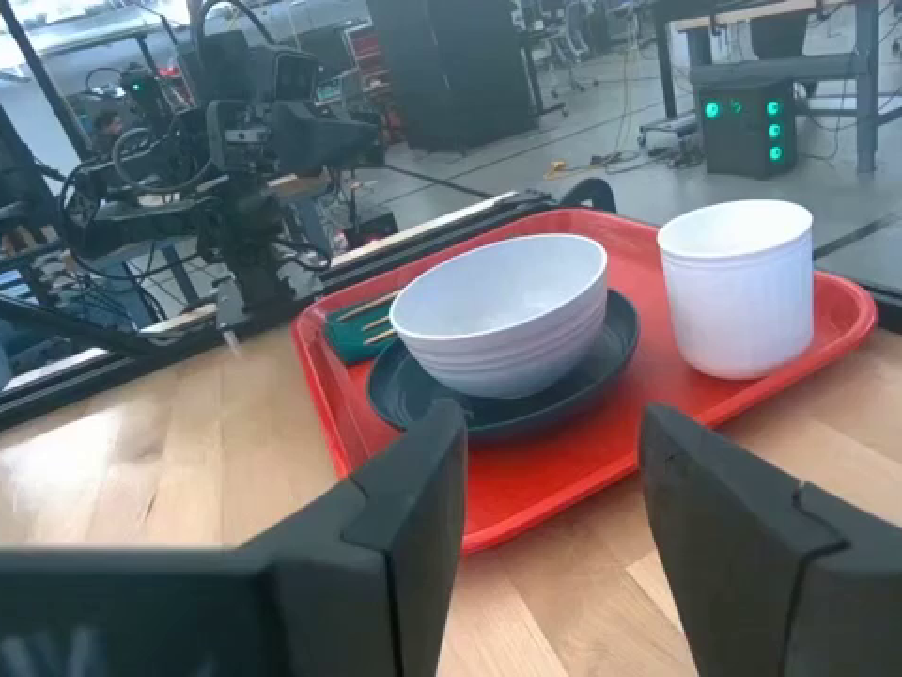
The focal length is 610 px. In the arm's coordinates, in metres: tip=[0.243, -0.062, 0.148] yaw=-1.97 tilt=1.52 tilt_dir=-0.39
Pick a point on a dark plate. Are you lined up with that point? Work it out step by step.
Dark plate: pixel (404, 388)
Spot straight below the gripper: below the image
Error right in the image ≈ -0.113 m
Error up in the image ≈ 0.302 m
Image right, in the arm's axes = (cos(yaw), sin(yaw)) = (cos(-1.97), sin(-1.97)) = (-0.389, -0.921)
Image up, in the arm's axes = (-sin(yaw), cos(yaw)) = (0.921, -0.389)
Move = error right · image right + error up · image up = -0.113 · (-0.389, -0.921) + 0.302 · (0.921, -0.389) = (0.322, -0.013) m
New position = tip + move = (0.243, -0.062) + (0.322, -0.013) = (0.565, -0.075) m
Length of the move = √(0.322² + (-0.013)²) = 0.322 m
Lined up (within 0.02 m)? 0.322 ≥ 0.02, so no
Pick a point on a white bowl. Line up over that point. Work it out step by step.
White bowl: pixel (466, 311)
Spot straight below the gripper: below the image
Error right in the image ≈ -0.059 m
Error up in the image ≈ 0.348 m
Image right, in the arm's axes = (cos(yaw), sin(yaw)) = (cos(-1.97), sin(-1.97)) = (-0.389, -0.921)
Image up, in the arm's axes = (-sin(yaw), cos(yaw)) = (0.921, -0.389)
Move = error right · image right + error up · image up = -0.059 · (-0.389, -0.921) + 0.348 · (0.921, -0.389) = (0.343, -0.081) m
New position = tip + move = (0.243, -0.062) + (0.343, -0.081) = (0.586, -0.143) m
Length of the move = √(0.343² + (-0.081)²) = 0.352 m
Lined up to begin with (within 0.02 m)? 0.352 ≥ 0.02, so no
